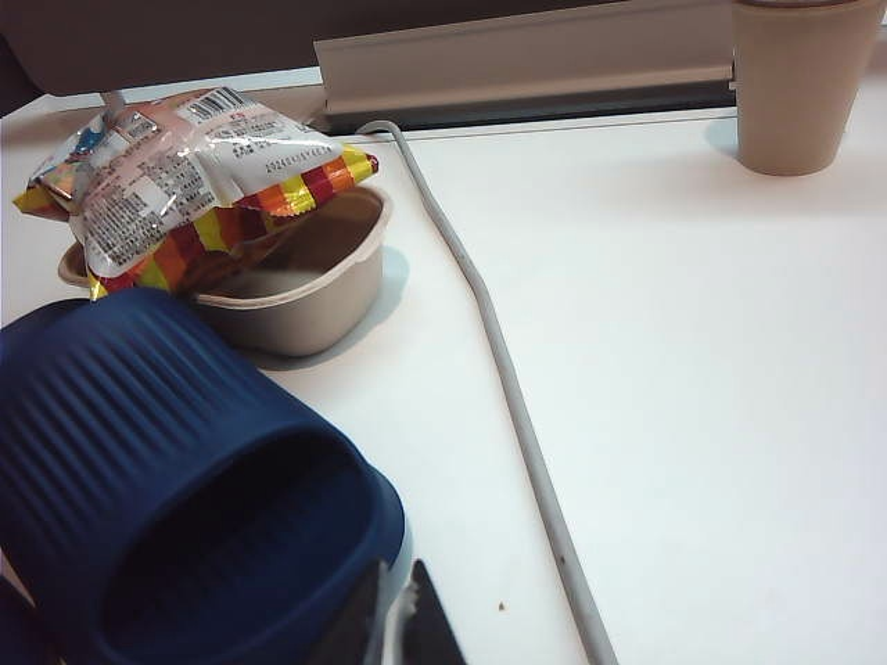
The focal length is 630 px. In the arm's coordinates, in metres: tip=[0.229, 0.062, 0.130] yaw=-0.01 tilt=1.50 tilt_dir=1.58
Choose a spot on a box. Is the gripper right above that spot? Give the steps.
Box: at (312, 284)
Spot straight below the gripper: below the picture
Gap right in the picture ≈ -0.072 m
Gap up in the picture ≈ 0.184 m
Picture right, in the arm's axes = (cos(yaw), sin(yaw)) = (cos(-0.01), sin(-0.01)) = (1.000, -0.010)
Picture up, in the arm's axes = (-sin(yaw), cos(yaw)) = (0.010, 1.000)
Move = gap right · picture right + gap up · picture up = -0.072 · (1.000, -0.010) + 0.184 · (0.010, 1.000) = (-0.070, 0.185) m
Target = tip + move = (0.229, 0.062) + (-0.070, 0.185) = (0.159, 0.247) m
Length of the move = √((-0.070)² + 0.185²) = 0.198 m
Lined up (within 0.02 m)? 0.198 ≥ 0.02, so no
